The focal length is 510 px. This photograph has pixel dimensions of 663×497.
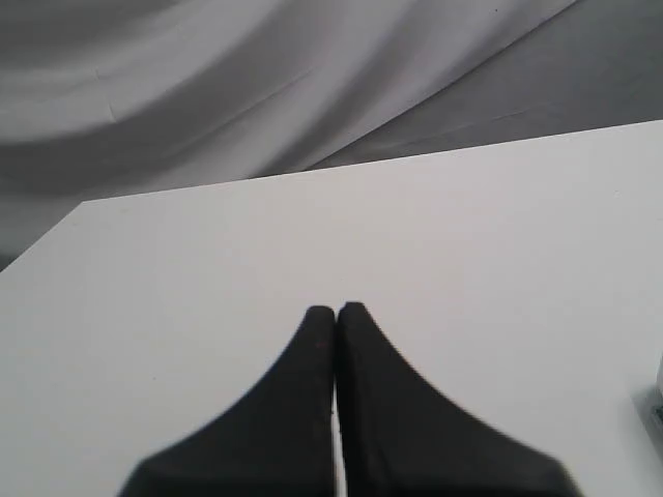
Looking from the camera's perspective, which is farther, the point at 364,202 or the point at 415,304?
the point at 364,202

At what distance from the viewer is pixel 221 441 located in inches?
2.78

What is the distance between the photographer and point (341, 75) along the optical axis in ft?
3.517

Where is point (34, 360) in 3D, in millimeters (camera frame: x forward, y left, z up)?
(468, 268, -123)

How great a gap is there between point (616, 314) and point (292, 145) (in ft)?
2.891

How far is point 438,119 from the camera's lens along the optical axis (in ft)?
3.667

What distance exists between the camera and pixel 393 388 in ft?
0.288

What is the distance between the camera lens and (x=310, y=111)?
1116 millimetres

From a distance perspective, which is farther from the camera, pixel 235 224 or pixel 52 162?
pixel 52 162

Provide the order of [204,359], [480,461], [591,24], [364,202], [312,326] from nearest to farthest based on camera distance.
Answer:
[480,461] → [312,326] → [204,359] → [364,202] → [591,24]

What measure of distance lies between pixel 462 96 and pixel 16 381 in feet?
3.081

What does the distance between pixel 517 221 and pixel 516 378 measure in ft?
0.640

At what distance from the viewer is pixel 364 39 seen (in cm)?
103.2

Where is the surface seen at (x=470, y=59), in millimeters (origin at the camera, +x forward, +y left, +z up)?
(1044, -287, 338)

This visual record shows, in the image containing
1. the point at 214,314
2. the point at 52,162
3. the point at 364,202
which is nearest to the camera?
the point at 214,314

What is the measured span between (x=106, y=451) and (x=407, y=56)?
0.908m

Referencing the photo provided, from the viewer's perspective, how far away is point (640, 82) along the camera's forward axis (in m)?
1.054

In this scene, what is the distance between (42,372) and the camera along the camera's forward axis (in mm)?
451

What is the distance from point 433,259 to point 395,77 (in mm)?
697

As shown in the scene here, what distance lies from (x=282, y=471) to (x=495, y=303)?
36.2 centimetres

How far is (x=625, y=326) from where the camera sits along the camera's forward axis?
352 mm

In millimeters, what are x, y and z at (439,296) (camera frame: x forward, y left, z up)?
(420, -90, -59)

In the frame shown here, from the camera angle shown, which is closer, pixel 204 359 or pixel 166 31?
pixel 204 359
